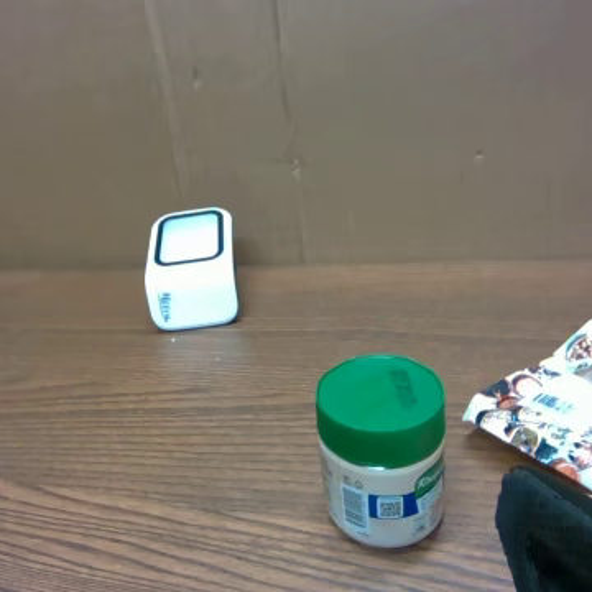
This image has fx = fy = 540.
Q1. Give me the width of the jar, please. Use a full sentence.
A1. The width across the jar works out to 5.9 cm.

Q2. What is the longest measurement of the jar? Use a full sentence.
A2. End to end, the jar spans about 10.0 cm.

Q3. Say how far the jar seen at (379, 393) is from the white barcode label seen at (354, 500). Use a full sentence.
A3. The direct distance between the jar seen at (379, 393) and the white barcode label seen at (354, 500) works out to 5.6 cm.

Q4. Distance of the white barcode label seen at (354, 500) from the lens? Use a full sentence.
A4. The white barcode label seen at (354, 500) appears at a camera distance of 27.3 cm.

